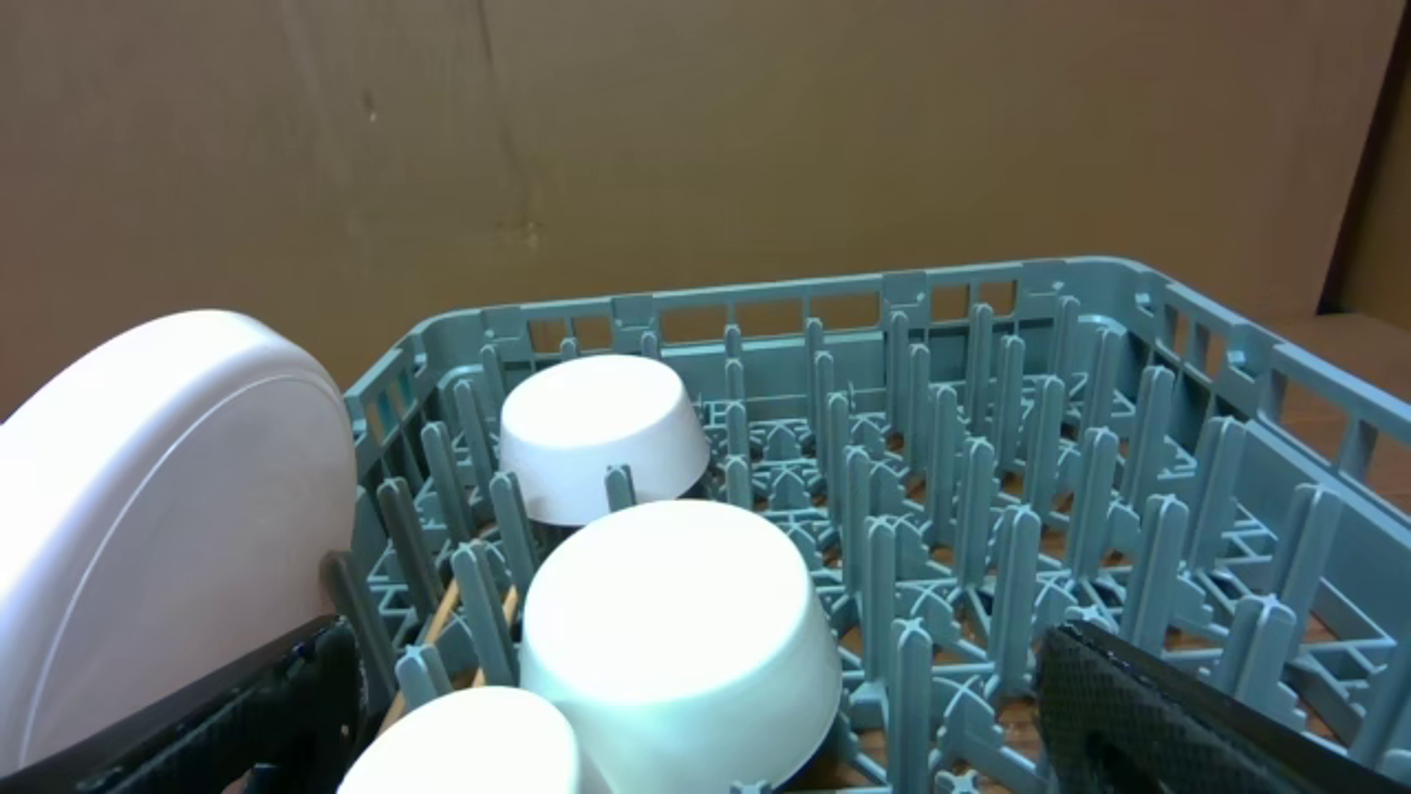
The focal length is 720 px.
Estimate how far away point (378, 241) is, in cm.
58.6
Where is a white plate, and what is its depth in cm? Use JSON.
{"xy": [179, 475], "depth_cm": 17.8}
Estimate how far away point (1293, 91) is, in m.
0.534
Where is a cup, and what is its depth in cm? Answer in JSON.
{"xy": [677, 649], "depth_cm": 21.3}
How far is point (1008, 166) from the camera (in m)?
0.558
